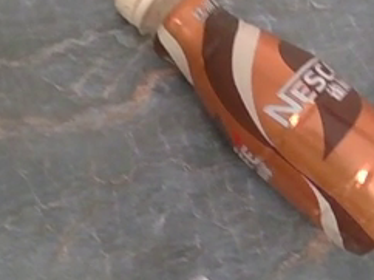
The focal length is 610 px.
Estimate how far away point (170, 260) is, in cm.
26.6
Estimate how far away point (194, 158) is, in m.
0.287
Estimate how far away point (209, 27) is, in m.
0.266
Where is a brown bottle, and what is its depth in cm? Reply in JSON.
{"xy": [285, 105], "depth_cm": 25.1}
